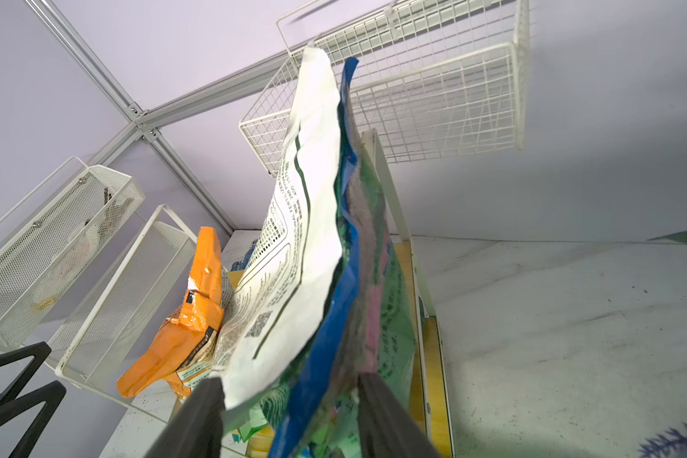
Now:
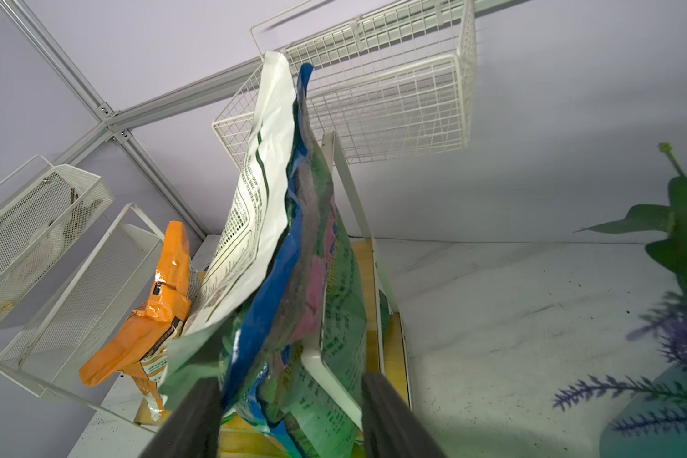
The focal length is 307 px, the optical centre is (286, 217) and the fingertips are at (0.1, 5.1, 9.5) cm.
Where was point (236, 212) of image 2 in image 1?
[273, 223]
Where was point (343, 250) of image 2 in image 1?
[390, 264]
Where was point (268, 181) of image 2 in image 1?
[309, 192]
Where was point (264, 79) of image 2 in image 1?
[302, 79]
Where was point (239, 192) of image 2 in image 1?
[276, 202]
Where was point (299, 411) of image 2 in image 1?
[346, 445]
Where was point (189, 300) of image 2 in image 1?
[222, 308]
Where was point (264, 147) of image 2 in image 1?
[304, 154]
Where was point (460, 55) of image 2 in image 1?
[517, 42]
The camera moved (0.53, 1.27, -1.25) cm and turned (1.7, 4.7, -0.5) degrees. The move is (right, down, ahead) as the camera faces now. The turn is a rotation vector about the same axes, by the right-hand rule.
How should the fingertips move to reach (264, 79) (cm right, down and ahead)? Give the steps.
Match in image 1: (302, 79)
Lens distortion: small, but non-square pixels can throw off triangulation
Depth ≈ 17.9 cm
Right of the camera ≈ -1.2 cm
Down from the camera ≈ -7.5 cm
From the fingertips = (right, down, depth) − fingertips = (-1.2, -7.5, 17.9) − (0.1, 5.1, 9.5) = (-1.3, -12.6, 8.4) cm
Between the fingers? no
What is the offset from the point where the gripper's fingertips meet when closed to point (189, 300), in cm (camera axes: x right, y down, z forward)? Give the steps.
Match in image 1: (222, 308)
Lens distortion: small
Without the rotation = (222, 308) rotated by (-1.7, -4.7, 0.5) degrees = (194, 319)
Shift in y = 319 − 300 = 19 px
Pixels from centre = 319 − 217 = 102 px
Depth = (focal length × move down − pixels from centre × move ahead) ÷ shift = (307 × 1.27 − 102 × (-1.25)) ÷ 19 = (389.89 − (-127.5)) ÷ 19 = 517.39 ÷ 19 = 27.2 cm
Right of the camera ≈ -8.6 cm
Down from the camera ≈ 6.9 cm
From the fingertips = (right, down, depth) − fingertips = (-8.6, 6.9, 27.2) − (0.1, 5.1, 9.5) = (-8.7, 1.8, 17.7) cm
Between the fingers? no
